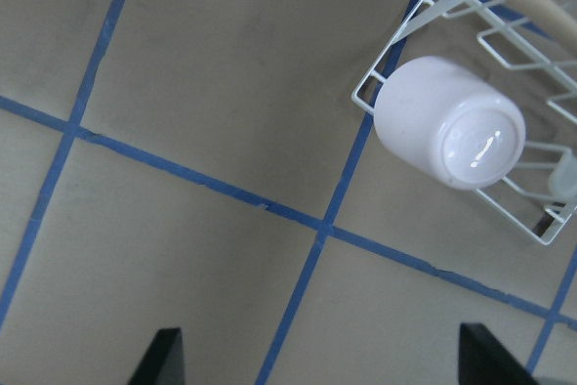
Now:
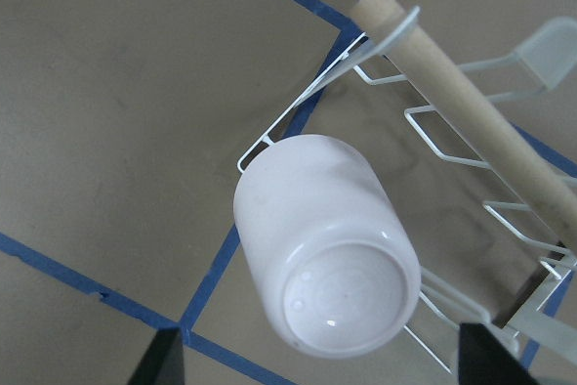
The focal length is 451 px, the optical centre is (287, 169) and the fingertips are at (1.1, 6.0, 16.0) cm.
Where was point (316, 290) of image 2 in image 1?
[461, 144]
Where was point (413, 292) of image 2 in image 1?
[522, 137]
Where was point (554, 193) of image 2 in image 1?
out of view
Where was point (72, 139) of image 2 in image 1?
[230, 93]
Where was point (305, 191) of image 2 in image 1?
[439, 87]
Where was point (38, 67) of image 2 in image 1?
[199, 43]
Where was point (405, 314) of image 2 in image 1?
[516, 154]
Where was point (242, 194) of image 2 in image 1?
[386, 104]
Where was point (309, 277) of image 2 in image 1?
[455, 137]
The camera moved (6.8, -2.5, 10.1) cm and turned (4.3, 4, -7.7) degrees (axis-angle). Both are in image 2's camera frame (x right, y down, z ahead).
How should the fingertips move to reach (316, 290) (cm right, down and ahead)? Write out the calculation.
Match in image 1: (461, 144)
Lens distortion: small
Corrected for the turn = (461, 144) rotated by (-4.3, -4, 7.7) degrees = (425, 199)
Disparity in x = 425 − 316 = 109 px
Pixels from centre = 425 − 287 = 138 px
Depth = (focal length × move right − pixels from centre × move ahead) / disparity = (451 × 6.8 − 138 × 10.1) / 109 = (3066.8 − 1393.8) / 109 = 1673 / 109 = 15.3 cm
Right of the camera = (x − centre x) × depth / focal length = (316 − 287) × 15.3 / 451 = 1.0 cm
Down from the camera = (y − centre y) × depth / focal length = (290 − 169) × 15.3 / 451 = 4.1 cm
From the fingertips = (right, down, depth) − fingertips = (1.0, 4.1, 15.3) − (1.1, 6.0, 16.0) = (-0.1, -1.9, -0.7) cm
Between the fingers? no
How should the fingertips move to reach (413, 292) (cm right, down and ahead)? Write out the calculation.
Match in image 1: (522, 137)
Lens distortion: small
Corrected for the turn = (522, 137) rotated by (-4.3, -4, 7.7) degrees = (483, 200)
Disparity in y = 200 − 292 = -92 px
Pixels from centre = 200 − 169 = 31 px
Depth = (focal length × move down − pixels from centre × move ahead) / disparity = (451 × (-2.5) − 31 × 10.1) / (-92) = (-1127.5 − 313.1) / (-92) = -1440.6 / (-92) = 15.7 cm
Right of the camera = (x − centre x) × depth / focal length = (413 − 287) × 15.7 / 451 = 4.4 cm
Down from the camera = (y − centre y) × depth / focal length = (292 − 169) × 15.7 / 451 = 4.3 cm
From the fingertips = (right, down, depth) − fingertips = (4.4, 4.3, 15.7) − (1.1, 6.0, 16.0) = (3.3, -1.7, -0.3) cm
Between the fingers? maybe
